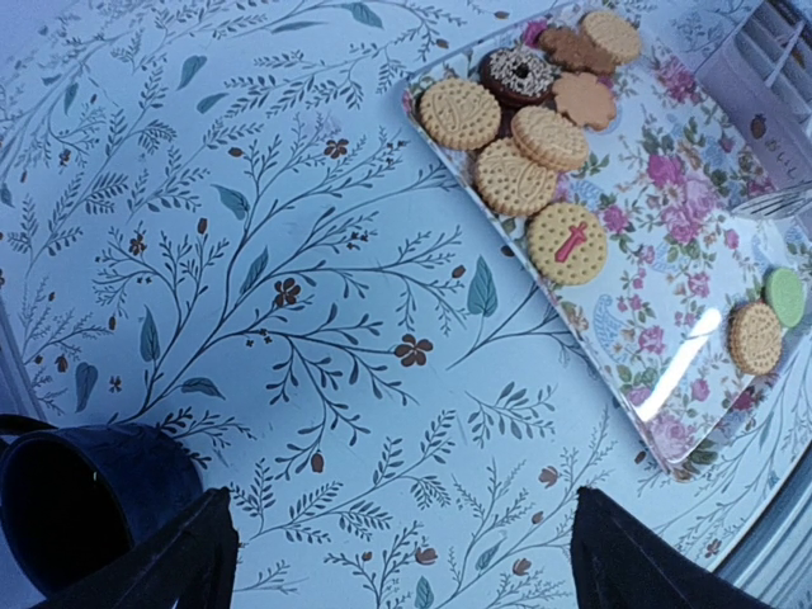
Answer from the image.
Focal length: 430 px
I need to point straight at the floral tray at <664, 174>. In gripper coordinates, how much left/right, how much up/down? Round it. 17 cm right, 6 cm up.
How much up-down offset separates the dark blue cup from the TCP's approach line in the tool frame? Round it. 7 cm down.
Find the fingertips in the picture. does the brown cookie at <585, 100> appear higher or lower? Higher.
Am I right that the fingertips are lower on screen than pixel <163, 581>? No.
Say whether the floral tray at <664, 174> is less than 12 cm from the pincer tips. No.
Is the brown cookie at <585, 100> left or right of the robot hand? Right.
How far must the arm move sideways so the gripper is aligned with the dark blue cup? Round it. 16 cm left.
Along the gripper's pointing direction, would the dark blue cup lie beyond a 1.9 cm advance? Yes.
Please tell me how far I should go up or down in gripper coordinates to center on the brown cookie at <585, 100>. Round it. 10 cm up.
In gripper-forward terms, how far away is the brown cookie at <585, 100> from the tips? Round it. 20 cm.
